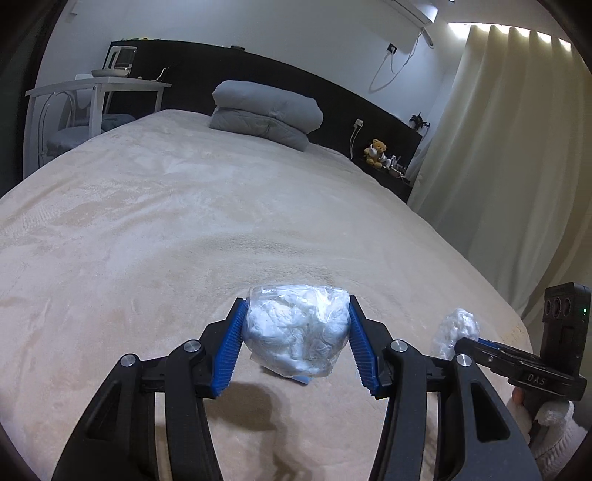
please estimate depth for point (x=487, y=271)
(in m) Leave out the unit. 1.03
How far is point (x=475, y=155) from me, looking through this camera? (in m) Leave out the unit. 1.28
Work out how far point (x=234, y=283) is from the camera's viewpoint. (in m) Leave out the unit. 0.26
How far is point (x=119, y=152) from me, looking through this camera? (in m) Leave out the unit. 0.43
